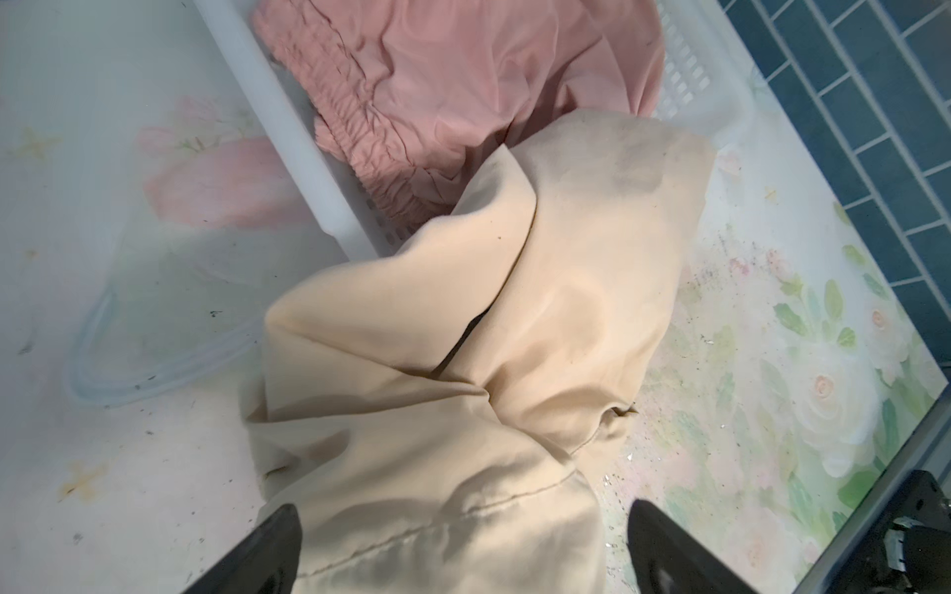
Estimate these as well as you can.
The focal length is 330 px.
To drag the white perforated basket at (332, 196) away from the centre of the photo, which way should it be pulled, right or left?
[A] left
[B] right

[A]

To hide the part of the white perforated basket at (332, 196), which half of the photo should you cover, the left or right?
[A] left
[B] right

[A]

